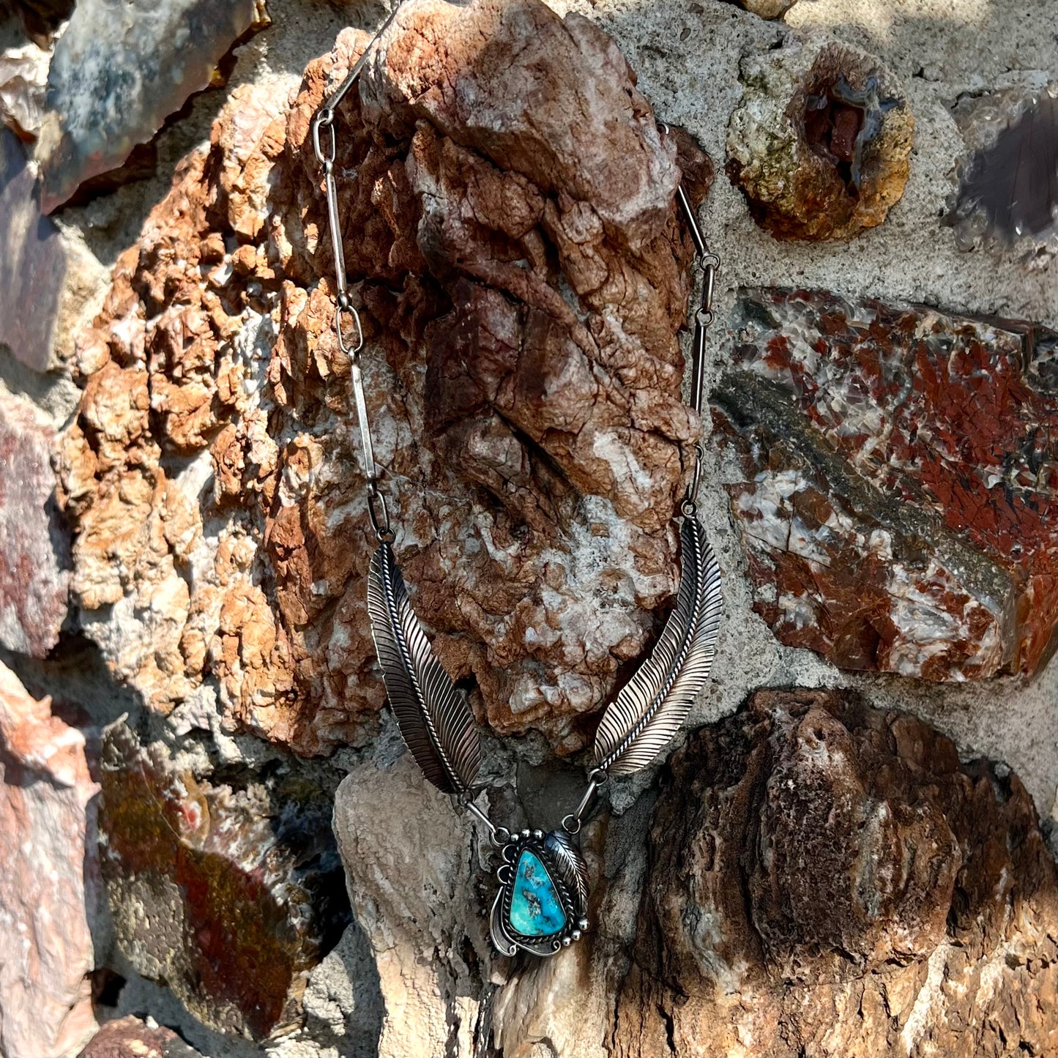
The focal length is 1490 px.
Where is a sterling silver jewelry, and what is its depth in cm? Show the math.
Position in the image: (446, 706)
Endpoints: (394, 11), (579, 936)
Span in the image = √((579 − 394)² + (936 − 11)²) = 943 px
True span ≈ 23.6 cm
Distance from the camera = focal length × true span ÷ span in the image = 1490 × 23.6 ÷ 943 = 37.3 cm
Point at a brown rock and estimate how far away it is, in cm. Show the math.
Position in the image: (217, 884)
Endpoints: (118, 722), (299, 1017)
Span in the image = √((299 − 118)² + (1017 − 722)²) = 346 px
True span ≈ 9.8 cm
Distance from the camera = focal length × true span ÷ span in the image = 1490 × 9.8 ÷ 346 = 42.2 cm
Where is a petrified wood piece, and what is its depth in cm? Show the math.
Position in the image: (820, 140)
Endpoints: (810, 40), (829, 237)
Span in the image = √((829 − 810)² + (237 − 40)²) = 198 px
True span ≈ 4.9 cm
Distance from the camera = focal length × true span ÷ span in the image = 1490 × 4.9 ÷ 198 = 36.9 cm
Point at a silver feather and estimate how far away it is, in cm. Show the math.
Position in the image: (668, 665)
Endpoints: (621, 774), (712, 551)
Span in the image = √((712 − 621)² + (774 − 551)²) = 241 px
True span ≈ 6.0 cm
Distance from the camera = focal length × true span ÷ span in the image = 1490 × 6.0 ÷ 241 = 37.1 cm
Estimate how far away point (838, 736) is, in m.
0.370
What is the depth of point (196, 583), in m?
0.426
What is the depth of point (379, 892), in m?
0.394
